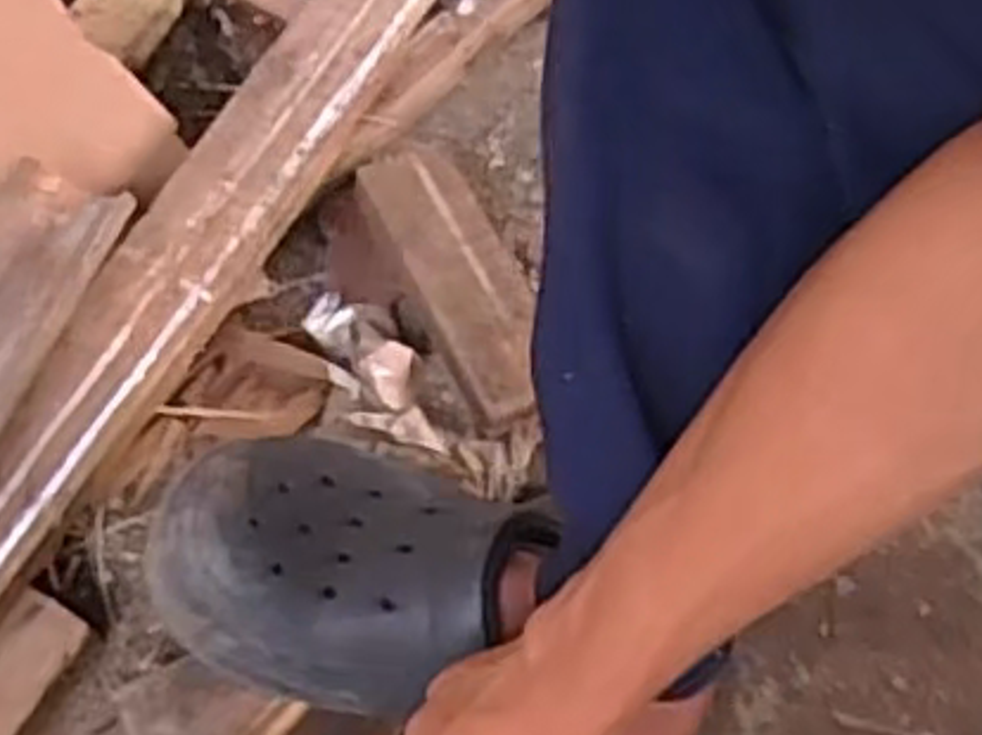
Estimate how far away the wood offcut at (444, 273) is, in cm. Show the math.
Endpoints: (373, 161), (531, 410)
True size ≈ 17.3 cm
Apparent size = √((531 - 373)² + (410 - 161)²) = 295 px
Focal length ≈ 1440 px
Depth = focal length × true size / apparent size = 1440 × 17.3 / 295 = 84.4 cm
